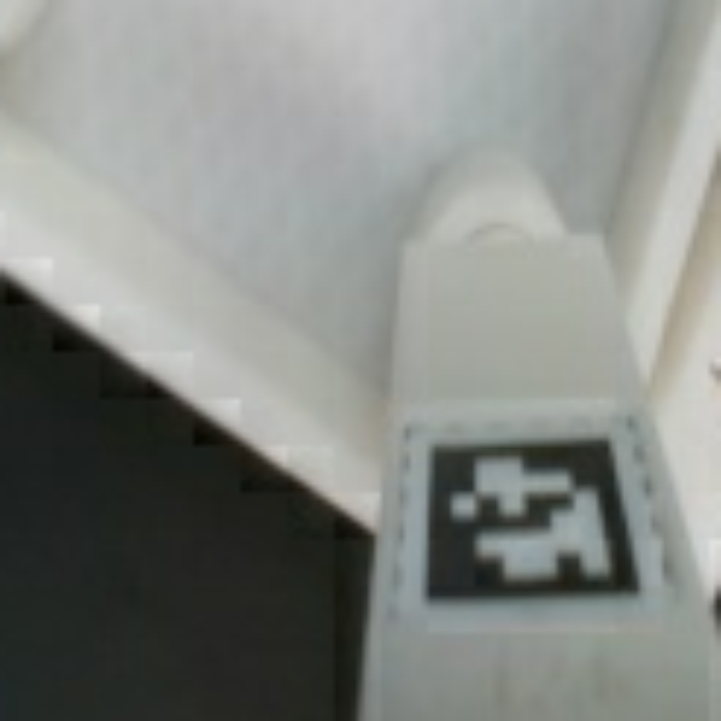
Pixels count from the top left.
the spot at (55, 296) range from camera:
16 cm
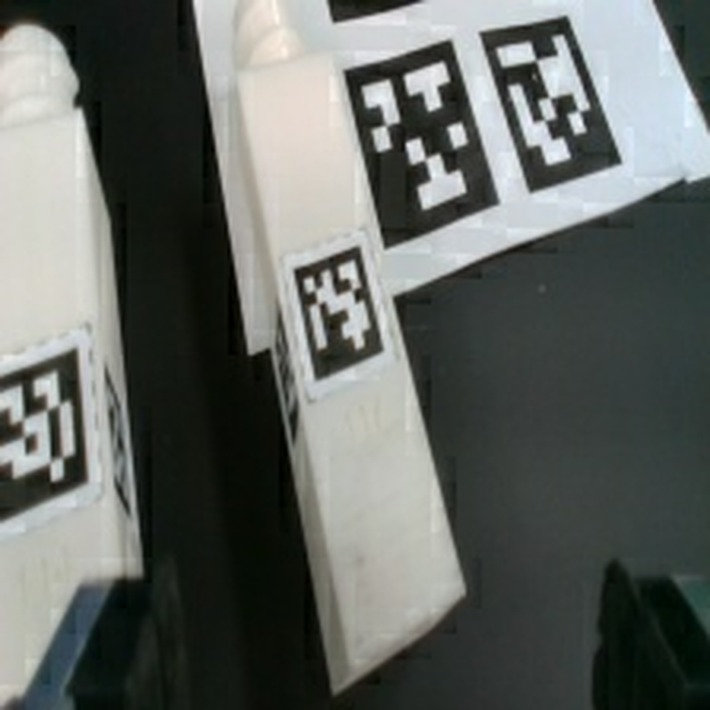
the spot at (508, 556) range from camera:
16 cm
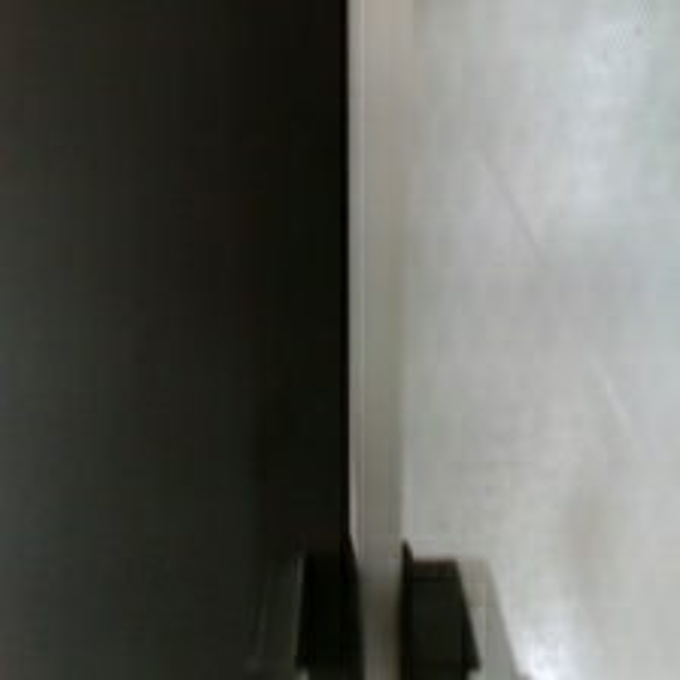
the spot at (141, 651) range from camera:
13 cm
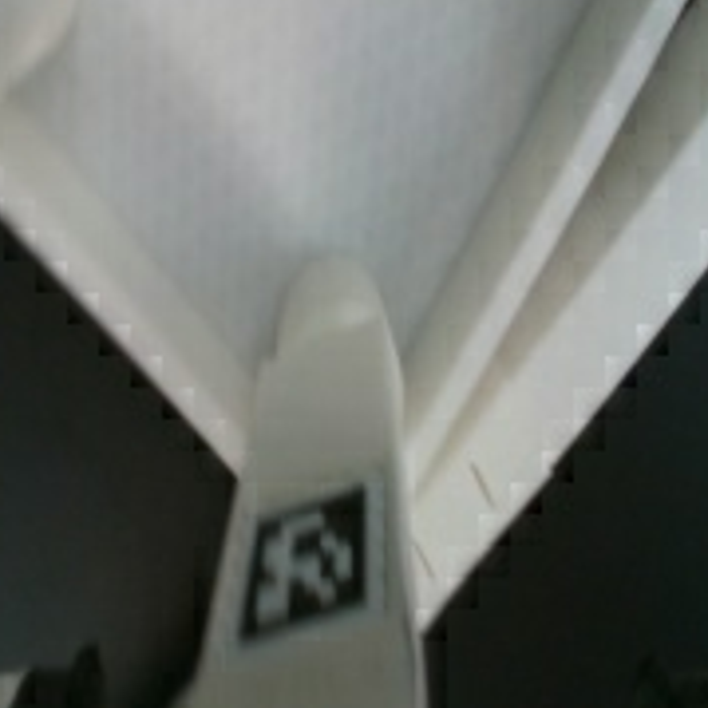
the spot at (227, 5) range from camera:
15 cm
